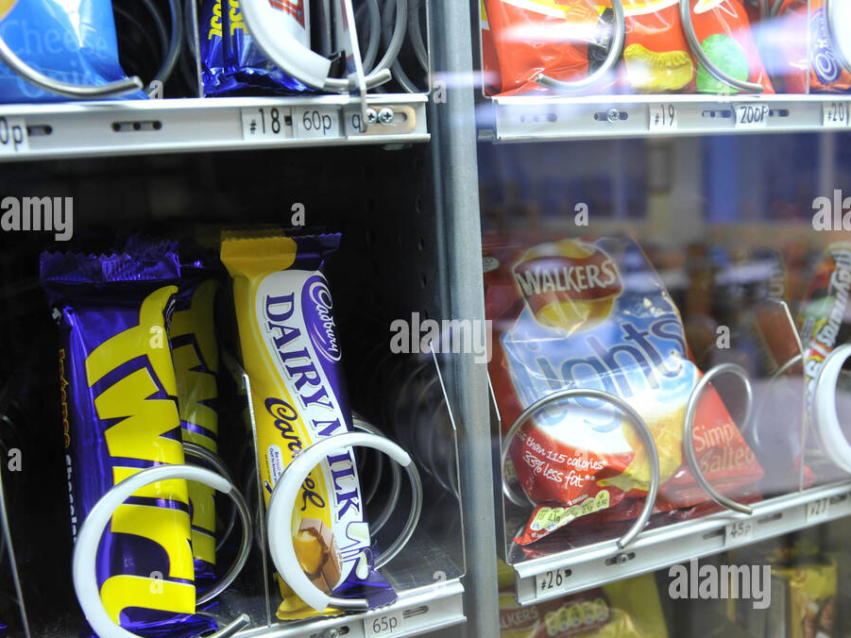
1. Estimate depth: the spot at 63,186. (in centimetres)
That's 46.5 centimetres.
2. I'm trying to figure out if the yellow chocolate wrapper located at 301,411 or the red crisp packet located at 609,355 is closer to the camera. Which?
It looks like the yellow chocolate wrapper is nearer.
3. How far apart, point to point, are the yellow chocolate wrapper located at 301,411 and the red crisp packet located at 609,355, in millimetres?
roughly 175 millimetres
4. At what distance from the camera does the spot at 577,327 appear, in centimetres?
I'd estimate 46.8 centimetres.
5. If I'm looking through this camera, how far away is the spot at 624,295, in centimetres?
Depth: 48.6 centimetres.
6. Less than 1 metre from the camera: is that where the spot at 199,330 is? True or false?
True.
